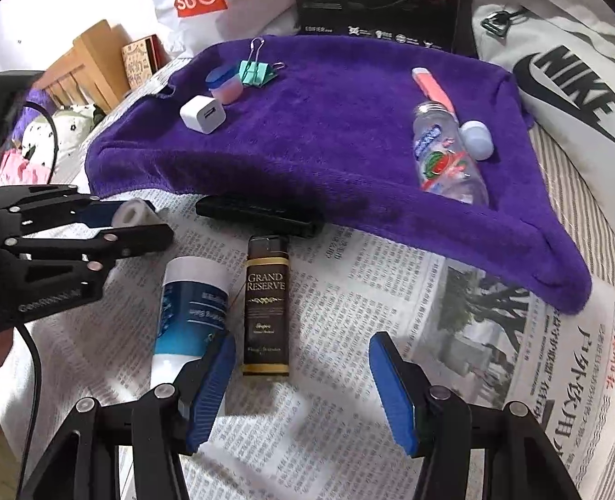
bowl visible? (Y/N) N.
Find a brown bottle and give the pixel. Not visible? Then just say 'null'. x=267, y=315
